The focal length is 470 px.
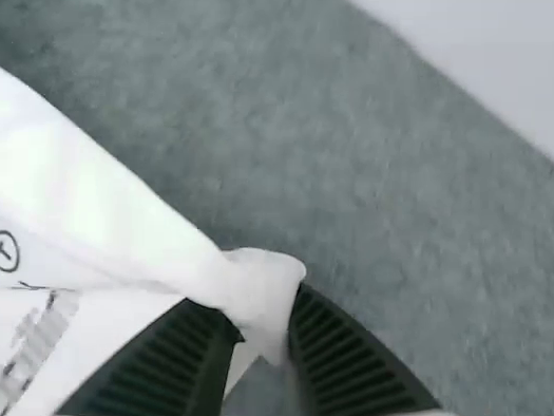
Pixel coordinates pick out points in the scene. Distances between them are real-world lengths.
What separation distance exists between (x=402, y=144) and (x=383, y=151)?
0.078 ft

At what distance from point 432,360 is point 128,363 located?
29.7 centimetres

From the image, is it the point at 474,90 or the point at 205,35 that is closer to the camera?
the point at 205,35

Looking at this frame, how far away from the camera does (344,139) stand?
14.37 inches

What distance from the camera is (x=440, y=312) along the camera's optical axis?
0.36m

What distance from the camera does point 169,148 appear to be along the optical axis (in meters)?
0.30

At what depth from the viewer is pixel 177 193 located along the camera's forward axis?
0.956 ft

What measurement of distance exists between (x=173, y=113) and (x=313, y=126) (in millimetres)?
106

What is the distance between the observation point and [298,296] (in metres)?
0.12

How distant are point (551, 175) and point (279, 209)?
31.9 centimetres

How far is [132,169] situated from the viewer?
0.28m

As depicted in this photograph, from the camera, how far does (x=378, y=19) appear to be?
0.42m

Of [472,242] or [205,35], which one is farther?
[472,242]

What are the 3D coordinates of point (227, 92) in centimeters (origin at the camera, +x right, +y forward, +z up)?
(-3.4, 32.9, 8.0)

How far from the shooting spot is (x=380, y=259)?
34.7 cm

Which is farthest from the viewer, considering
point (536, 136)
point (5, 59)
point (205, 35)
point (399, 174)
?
point (536, 136)

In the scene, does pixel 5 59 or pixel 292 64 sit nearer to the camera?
pixel 5 59

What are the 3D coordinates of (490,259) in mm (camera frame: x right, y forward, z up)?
(181, 400, -43)

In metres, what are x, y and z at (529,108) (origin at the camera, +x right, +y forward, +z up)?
(0.224, 0.415, 0.089)

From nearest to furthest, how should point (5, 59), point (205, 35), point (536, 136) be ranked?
1. point (5, 59)
2. point (205, 35)
3. point (536, 136)

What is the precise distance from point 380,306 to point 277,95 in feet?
0.55

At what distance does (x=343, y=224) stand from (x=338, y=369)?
25.1 cm

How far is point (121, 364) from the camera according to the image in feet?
0.30
